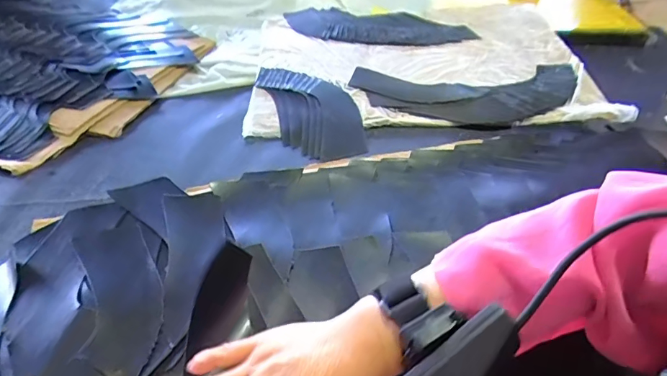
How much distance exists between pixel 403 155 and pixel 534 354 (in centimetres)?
26.7

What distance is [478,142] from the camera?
0.53 m

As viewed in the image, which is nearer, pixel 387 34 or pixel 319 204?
pixel 319 204

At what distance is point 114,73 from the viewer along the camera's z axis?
0.67 meters

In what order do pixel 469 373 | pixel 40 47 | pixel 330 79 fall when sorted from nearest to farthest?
pixel 469 373 → pixel 330 79 → pixel 40 47

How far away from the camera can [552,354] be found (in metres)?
0.29

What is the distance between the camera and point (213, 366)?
291 mm

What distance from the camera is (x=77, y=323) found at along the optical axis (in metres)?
0.36

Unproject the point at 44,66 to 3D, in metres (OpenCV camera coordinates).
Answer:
(-0.430, -0.181, 0.676)

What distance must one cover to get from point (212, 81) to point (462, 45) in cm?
38.6

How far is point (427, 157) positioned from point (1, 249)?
43.0cm

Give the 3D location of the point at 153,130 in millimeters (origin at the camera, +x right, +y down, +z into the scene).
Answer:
(-233, -74, 587)

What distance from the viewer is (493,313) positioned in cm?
23.5

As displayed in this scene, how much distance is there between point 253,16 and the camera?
832mm

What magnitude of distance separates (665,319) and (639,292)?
0.083ft

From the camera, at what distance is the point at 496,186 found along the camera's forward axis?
1.542 feet

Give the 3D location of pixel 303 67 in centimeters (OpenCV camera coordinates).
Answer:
(-4.5, -18.3, 68.4)

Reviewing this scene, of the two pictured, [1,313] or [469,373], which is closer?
[469,373]

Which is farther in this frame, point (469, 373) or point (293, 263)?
point (293, 263)

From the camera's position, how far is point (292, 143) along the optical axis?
54.8 centimetres

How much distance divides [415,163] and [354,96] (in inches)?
6.52

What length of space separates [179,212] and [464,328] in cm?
30.5

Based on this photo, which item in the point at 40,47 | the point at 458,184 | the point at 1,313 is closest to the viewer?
the point at 1,313
